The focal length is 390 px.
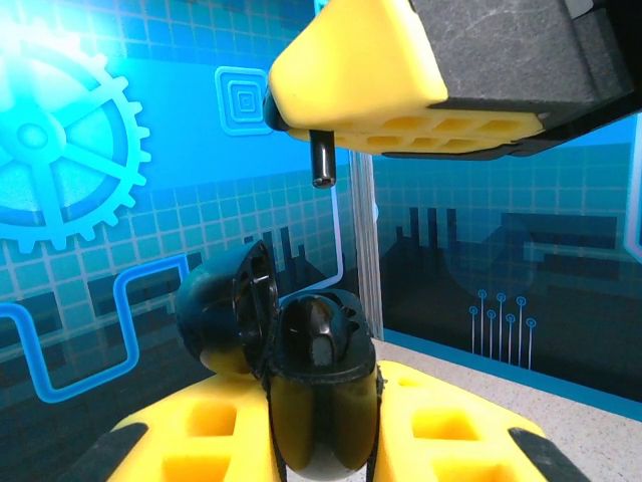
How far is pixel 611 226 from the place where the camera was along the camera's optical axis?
1.970ft

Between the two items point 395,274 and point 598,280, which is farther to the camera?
point 395,274

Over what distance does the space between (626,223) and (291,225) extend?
22.19 inches

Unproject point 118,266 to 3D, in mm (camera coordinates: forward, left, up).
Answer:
(567, 295, -38)

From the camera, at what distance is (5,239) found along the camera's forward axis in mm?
472

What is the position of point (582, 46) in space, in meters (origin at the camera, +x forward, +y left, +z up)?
(0.079, -0.054, 0.040)

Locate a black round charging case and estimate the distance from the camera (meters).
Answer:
(319,393), 0.068 meters

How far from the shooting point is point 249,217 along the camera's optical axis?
28.43 inches

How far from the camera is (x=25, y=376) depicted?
19.52 inches

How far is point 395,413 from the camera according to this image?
0.069 meters

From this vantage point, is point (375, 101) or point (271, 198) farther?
point (271, 198)

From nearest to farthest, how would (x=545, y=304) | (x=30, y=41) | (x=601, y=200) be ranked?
(x=30, y=41) < (x=601, y=200) < (x=545, y=304)

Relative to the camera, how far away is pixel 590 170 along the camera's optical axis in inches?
23.77

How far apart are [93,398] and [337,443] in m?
0.613

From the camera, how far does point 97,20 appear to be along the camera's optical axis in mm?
525

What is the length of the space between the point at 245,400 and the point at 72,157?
1.844 ft

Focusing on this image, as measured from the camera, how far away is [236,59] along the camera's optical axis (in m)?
0.677

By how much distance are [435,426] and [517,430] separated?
0.046 ft
